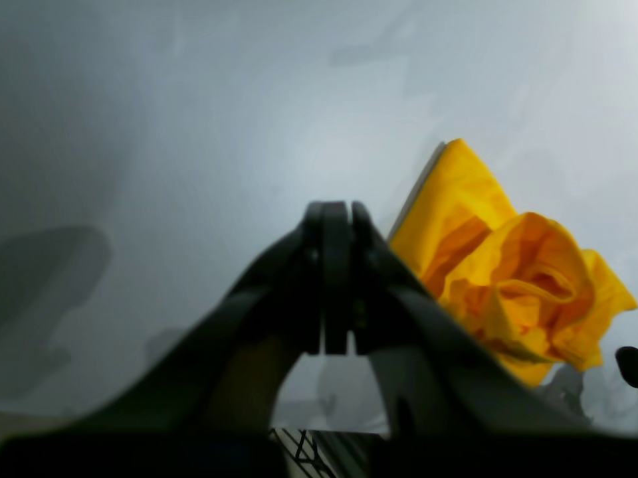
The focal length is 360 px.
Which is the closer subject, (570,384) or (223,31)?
(223,31)

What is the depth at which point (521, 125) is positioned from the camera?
355 millimetres

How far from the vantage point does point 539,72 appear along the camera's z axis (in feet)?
1.180

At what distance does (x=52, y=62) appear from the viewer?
0.699 ft

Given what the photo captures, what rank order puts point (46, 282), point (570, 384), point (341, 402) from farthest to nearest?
point (570, 384)
point (341, 402)
point (46, 282)

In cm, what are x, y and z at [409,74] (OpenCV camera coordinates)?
(7.6, -13.8, 30.1)

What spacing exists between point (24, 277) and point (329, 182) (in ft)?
0.666

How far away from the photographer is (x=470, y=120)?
1.082ft

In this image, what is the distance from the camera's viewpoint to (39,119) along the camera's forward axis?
0.700ft

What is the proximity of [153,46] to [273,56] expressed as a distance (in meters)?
0.077

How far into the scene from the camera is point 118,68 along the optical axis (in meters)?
0.225

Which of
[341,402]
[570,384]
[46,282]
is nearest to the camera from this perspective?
[46,282]

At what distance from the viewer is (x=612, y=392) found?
46.6cm

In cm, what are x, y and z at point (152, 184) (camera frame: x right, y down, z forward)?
(-10.6, -3.5, 23.6)

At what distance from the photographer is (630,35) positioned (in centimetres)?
41.2

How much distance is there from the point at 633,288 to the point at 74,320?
23.99 inches

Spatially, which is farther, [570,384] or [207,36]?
[570,384]

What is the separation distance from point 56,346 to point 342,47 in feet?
0.926

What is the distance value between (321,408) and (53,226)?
230mm

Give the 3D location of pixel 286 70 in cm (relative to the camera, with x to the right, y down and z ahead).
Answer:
(-2.3, -12.1, 26.2)

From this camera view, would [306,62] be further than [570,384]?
No

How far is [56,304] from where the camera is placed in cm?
22.3

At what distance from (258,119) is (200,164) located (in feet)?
0.170
